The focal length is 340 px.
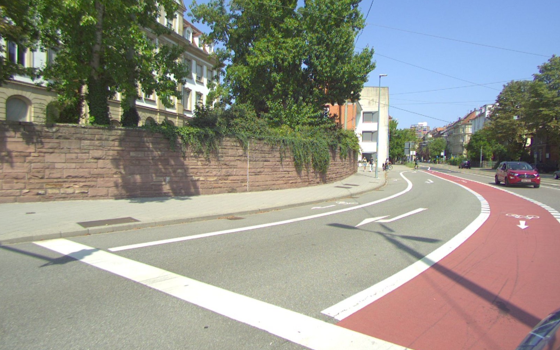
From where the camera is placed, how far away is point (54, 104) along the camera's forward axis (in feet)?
49.0

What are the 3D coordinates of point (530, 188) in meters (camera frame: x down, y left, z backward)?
(0.71, -14.52, -20.78)

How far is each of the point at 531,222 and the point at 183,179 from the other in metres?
10.7

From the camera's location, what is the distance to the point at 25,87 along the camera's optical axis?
24.4 meters

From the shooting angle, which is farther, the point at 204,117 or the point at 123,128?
the point at 204,117

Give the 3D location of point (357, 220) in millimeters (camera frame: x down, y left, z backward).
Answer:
(1139, -2024, -9214)

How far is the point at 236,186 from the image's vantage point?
14.5 meters

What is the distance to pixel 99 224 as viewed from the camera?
7531 mm

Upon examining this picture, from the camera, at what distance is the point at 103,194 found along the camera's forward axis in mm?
11120

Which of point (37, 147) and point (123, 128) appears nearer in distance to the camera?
point (37, 147)

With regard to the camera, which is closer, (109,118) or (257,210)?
(257,210)

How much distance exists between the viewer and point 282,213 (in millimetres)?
10355

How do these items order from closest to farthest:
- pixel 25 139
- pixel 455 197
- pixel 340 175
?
1. pixel 25 139
2. pixel 455 197
3. pixel 340 175

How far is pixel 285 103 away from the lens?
85.0 ft

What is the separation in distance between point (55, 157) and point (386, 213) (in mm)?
10235

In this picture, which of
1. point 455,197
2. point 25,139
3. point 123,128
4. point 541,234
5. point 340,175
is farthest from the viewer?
point 340,175

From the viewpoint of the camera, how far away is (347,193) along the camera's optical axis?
1619 cm

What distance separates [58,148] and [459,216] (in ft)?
39.5

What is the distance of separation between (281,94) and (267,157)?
11069 mm

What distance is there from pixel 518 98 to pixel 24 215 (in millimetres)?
70727

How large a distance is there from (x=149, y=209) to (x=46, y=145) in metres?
3.93

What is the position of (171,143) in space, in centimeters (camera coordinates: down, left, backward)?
(-109, 386, -1208)

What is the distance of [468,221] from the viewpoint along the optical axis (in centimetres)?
919
